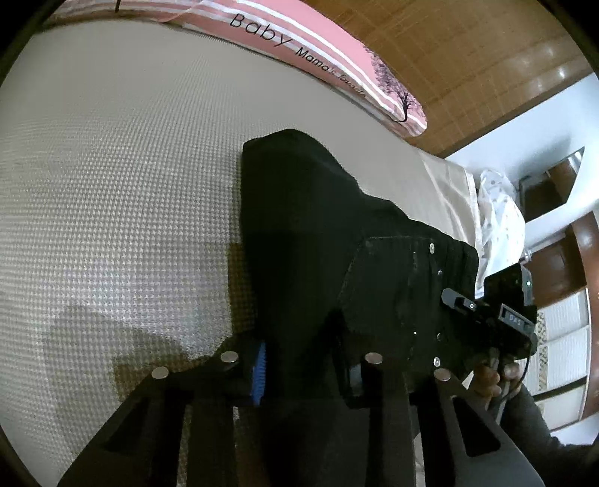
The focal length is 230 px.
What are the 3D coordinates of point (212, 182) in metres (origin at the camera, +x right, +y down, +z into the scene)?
(-0.058, -0.047, 0.140)

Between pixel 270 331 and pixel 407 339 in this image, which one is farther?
pixel 407 339

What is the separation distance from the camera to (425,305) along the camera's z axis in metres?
0.185

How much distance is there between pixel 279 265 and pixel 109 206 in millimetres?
102

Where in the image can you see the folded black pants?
(300,232)

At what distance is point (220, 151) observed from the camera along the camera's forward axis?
151mm

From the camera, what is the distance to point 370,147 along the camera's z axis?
0.326 metres

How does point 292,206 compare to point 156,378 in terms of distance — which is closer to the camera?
point 156,378

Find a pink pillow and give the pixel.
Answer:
[318,49]

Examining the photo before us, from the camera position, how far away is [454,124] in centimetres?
57.1

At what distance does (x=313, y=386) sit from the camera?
10.7 centimetres

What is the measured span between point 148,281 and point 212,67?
232 millimetres

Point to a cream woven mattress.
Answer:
[112,187]

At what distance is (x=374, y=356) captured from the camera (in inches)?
3.05

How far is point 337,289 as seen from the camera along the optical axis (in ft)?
0.425

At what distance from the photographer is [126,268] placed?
92mm

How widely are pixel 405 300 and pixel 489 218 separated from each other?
0.935 meters

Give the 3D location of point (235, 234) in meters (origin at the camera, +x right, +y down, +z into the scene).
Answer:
(-0.040, -0.012, 0.138)

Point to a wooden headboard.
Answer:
(559,267)

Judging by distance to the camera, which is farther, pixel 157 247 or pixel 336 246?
pixel 336 246

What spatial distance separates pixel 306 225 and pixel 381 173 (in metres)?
0.239
